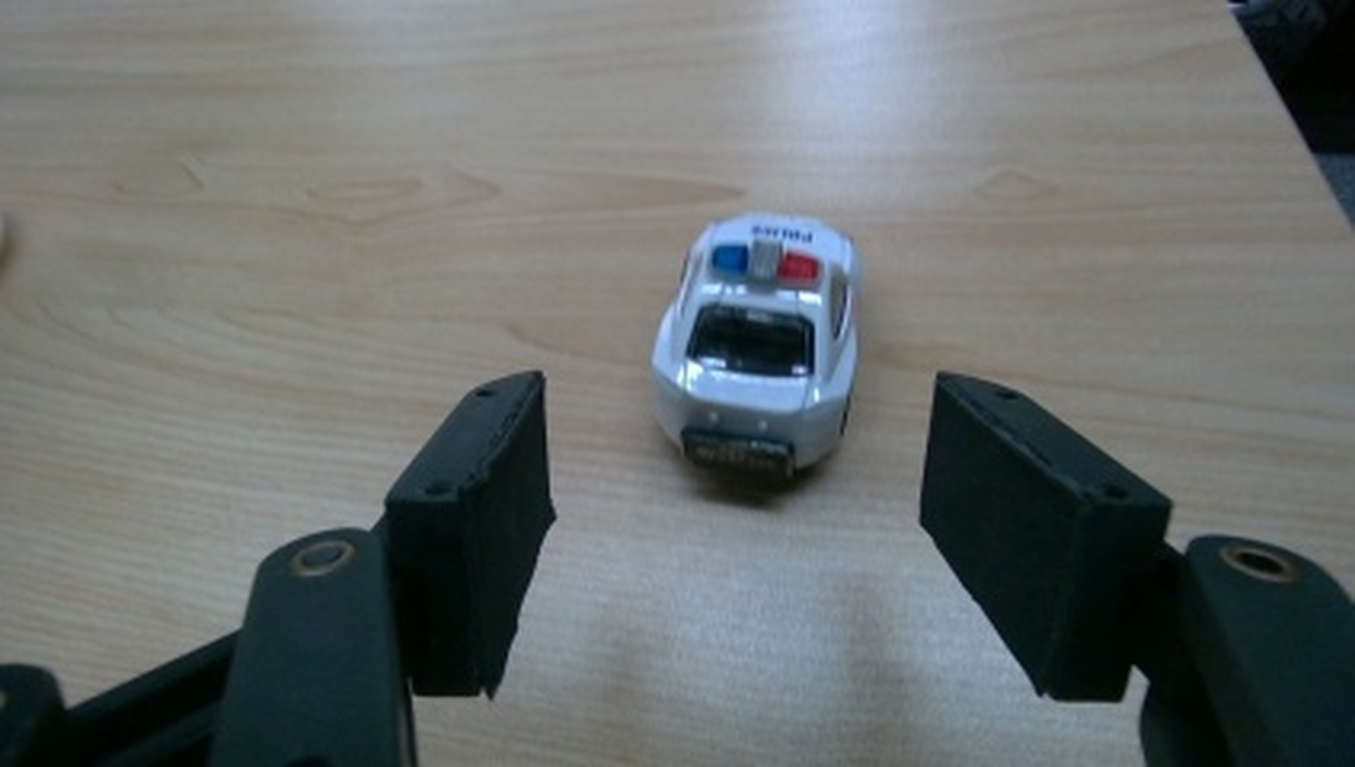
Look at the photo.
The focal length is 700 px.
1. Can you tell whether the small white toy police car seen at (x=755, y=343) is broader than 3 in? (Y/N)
N
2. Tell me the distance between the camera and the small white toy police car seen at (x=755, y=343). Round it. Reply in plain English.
Approximately 5 in.
